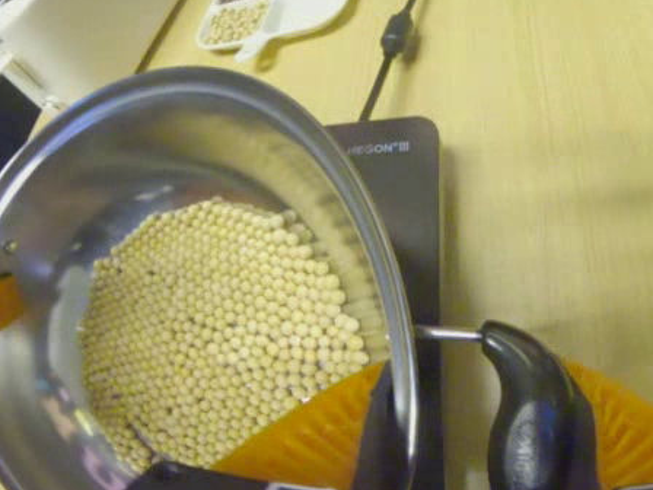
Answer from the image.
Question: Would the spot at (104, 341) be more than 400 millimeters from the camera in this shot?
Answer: No.

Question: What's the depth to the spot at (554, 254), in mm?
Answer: The camera is 216 millimeters from the spot at (554, 254).

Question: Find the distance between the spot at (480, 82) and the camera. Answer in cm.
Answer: Its depth is about 27.2 centimeters.

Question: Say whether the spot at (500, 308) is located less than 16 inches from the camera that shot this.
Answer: Yes.

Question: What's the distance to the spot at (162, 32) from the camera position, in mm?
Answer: Roughly 455 millimeters.

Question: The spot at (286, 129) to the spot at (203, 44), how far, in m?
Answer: Roughly 0.286 meters.

